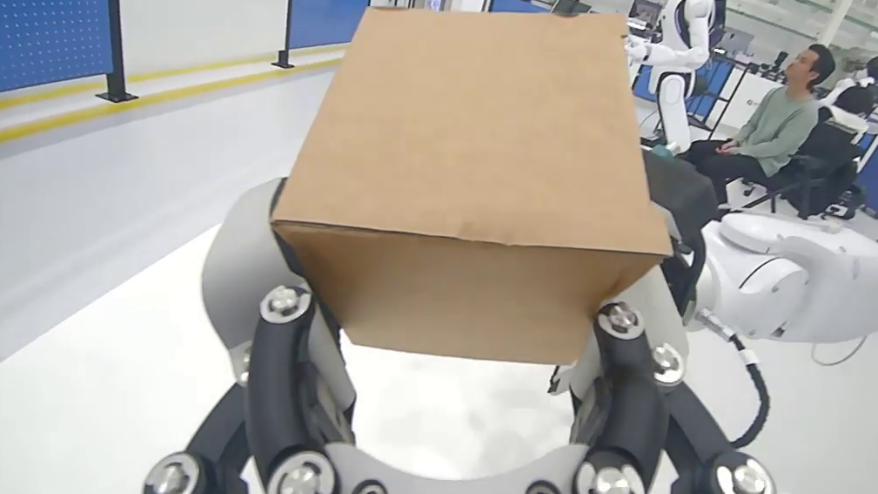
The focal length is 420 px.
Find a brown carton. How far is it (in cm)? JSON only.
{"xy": [465, 203], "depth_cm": 8.4}
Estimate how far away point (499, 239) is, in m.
0.08
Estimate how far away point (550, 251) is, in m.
0.08
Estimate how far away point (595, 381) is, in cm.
8.5
